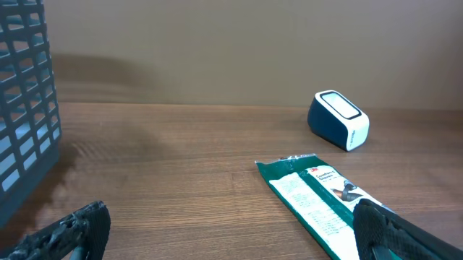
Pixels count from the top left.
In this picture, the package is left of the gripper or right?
right
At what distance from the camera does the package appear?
0.345 metres
